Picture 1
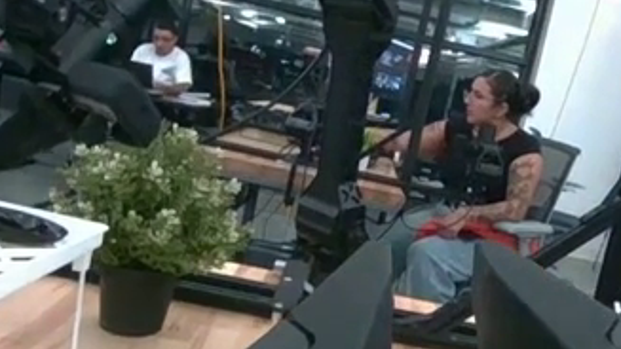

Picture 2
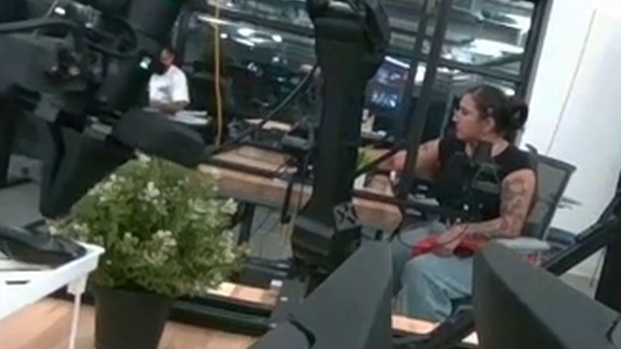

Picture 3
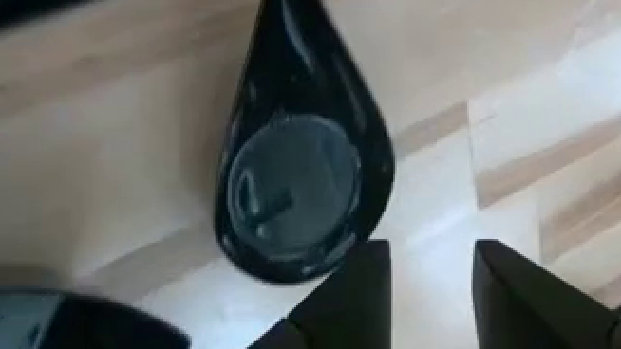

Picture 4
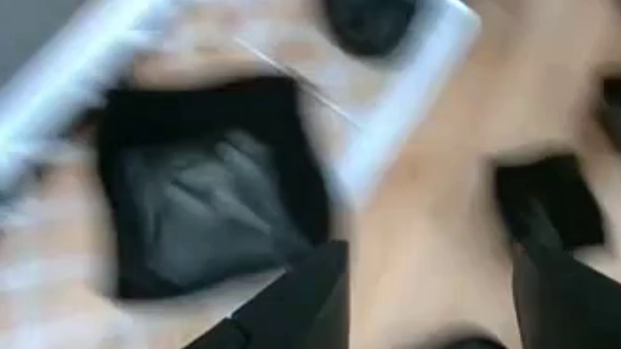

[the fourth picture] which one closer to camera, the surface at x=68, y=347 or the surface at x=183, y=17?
the surface at x=183, y=17
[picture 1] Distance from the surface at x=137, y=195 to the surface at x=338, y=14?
11.4 inches
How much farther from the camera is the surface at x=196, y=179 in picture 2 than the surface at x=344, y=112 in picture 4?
13.7 inches
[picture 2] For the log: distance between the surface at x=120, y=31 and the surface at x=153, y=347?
13.5 inches
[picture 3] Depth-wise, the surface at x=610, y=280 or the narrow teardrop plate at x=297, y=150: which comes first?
the narrow teardrop plate at x=297, y=150
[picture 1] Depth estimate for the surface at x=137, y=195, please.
23.7 inches
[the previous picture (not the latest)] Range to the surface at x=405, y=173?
7.3 inches
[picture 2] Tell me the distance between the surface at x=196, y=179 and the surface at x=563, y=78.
148.0 inches
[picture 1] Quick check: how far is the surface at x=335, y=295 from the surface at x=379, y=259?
0.6 inches
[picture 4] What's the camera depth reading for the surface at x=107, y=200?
9.8 inches
